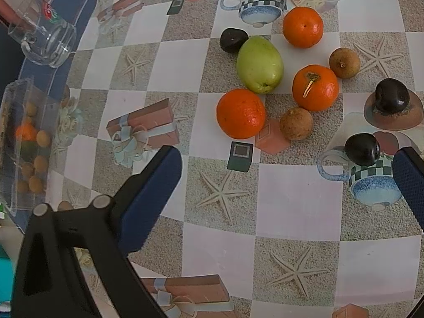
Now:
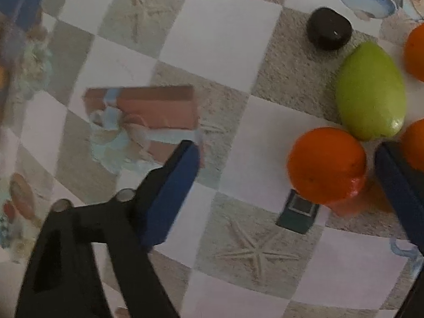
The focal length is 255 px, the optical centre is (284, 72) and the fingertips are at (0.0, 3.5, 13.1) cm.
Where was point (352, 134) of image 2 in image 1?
[251, 90]
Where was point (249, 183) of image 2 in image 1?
[206, 144]
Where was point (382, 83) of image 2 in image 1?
[252, 53]
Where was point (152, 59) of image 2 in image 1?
[144, 91]
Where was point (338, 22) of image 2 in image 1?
[236, 33]
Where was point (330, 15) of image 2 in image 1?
[230, 31]
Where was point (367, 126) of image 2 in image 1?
[252, 80]
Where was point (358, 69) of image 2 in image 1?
[241, 52]
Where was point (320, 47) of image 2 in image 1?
[232, 52]
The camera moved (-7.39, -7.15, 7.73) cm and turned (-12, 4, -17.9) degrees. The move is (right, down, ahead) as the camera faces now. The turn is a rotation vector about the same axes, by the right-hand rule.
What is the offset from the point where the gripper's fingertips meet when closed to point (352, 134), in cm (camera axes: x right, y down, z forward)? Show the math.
In image 1: (251, 90)
Lens distortion: small
Corrected for the turn = (251, 90) rotated by (12, -4, 17.9) degrees = (237, 23)
Parallax in x = 237 - 352 = -115 px
Pixels from centre = 237 - 284 = -47 px
Depth = (focal length × move right - pixels from centre × move ahead) / parallax = (255 × (-7.39) - (-47) × 7.73) / (-115) = (-1884.45 - (-363.31)) / (-115) = -1521.14 / (-115) = 13.2 cm
Right of the camera ≈ 3.7 cm
Down from the camera ≈ 3.4 cm
From the fingertips = (right, down, depth) - fingertips = (3.7, 3.4, 13.2) - (0.0, 3.5, 13.1) = (3.7, -0.1, 0.1) cm
If I closed now, would that point be between the fingertips? maybe
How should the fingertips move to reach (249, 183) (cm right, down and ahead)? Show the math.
In image 1: (206, 144)
Lens distortion: significant, but it mostly cancels in the depth
Corrected for the turn = (206, 144) rotated by (12, -4, 17.9) degrees = (178, 61)
Parallax in y = 61 - 183 = -122 px
Pixels from centre = 61 - 72 = -11 px
Depth = (focal length × move down - pixels from centre × move ahead) / parallax = (255 × (-7.15) - (-11) × 7.73) / (-122) = (-1823.25 - (-85.03)) / (-122) = -1738.22 / (-122) = 14.2 cm
Right of the camera ≈ -2.1 cm
Down from the camera ≈ 6.8 cm
From the fingertips = (right, down, depth) - fingertips = (-2.1, 6.8, 14.2) - (0.0, 3.5, 13.1) = (-2.1, 3.3, 1.1) cm
If I closed now, would that point be between the fingertips? no
